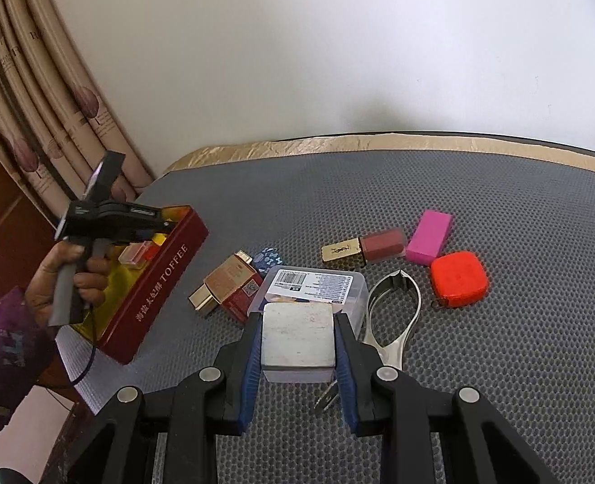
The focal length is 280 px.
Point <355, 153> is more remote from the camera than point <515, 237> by 207 millimetres.
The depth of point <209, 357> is 249 millimetres.
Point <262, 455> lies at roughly 166 millimetres from the camera.
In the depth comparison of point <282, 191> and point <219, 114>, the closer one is point <282, 191>.
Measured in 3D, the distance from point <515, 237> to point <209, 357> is 328 millimetres.
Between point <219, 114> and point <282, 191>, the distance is 344 millimetres.
